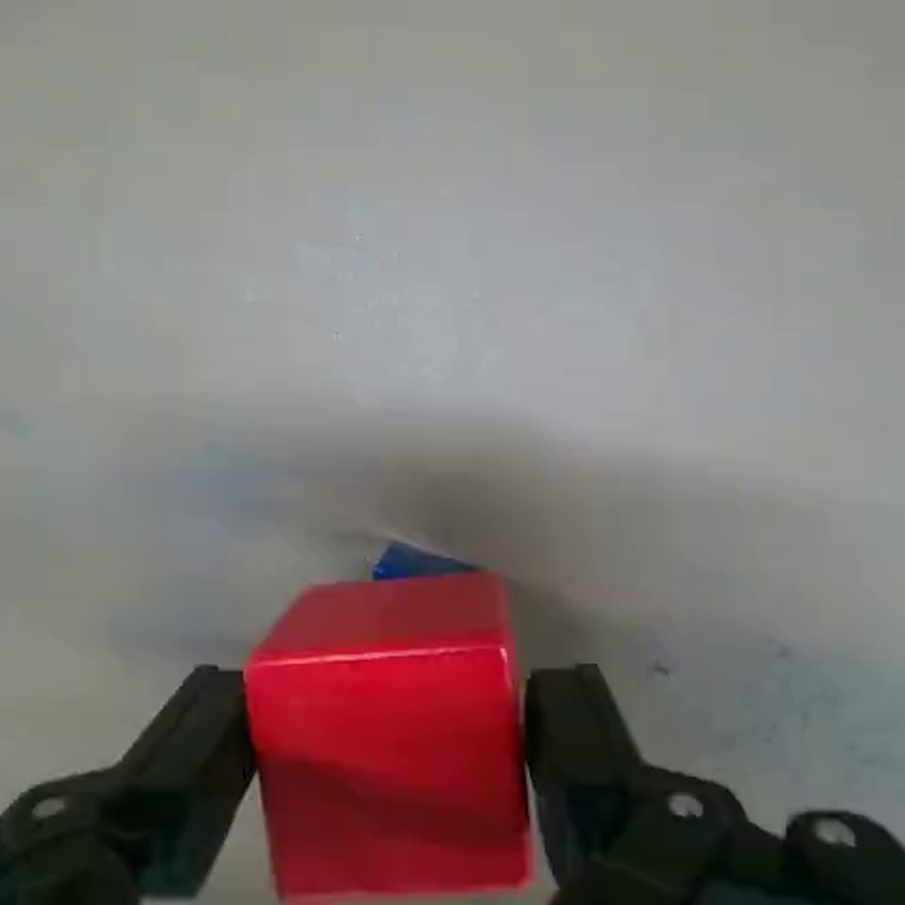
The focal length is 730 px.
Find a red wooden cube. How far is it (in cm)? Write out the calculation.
Pixel: (383, 689)
Endpoints: (256, 749), (519, 728)
Size in the image = √((519 - 256)² + (749 - 728)²) = 264 px
Real size ≈ 4.6 cm
Depth = focal length × real size / size in the image = 730 × 4.6 / 264 = 12.7 cm
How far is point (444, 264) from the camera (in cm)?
23.2
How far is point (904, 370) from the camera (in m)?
0.228
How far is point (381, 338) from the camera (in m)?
0.234
